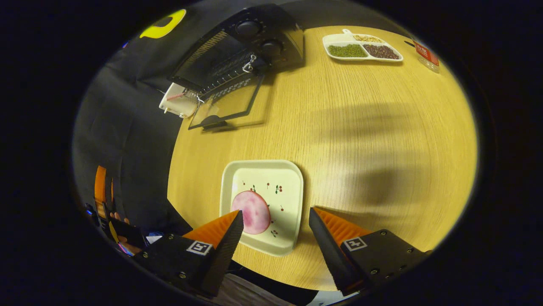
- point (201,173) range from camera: 31 centimeters.
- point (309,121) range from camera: 18 centimeters.
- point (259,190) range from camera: 19 centimeters.
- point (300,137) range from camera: 18 centimeters.
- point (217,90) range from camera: 27 centimeters.
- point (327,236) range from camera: 8 centimeters.
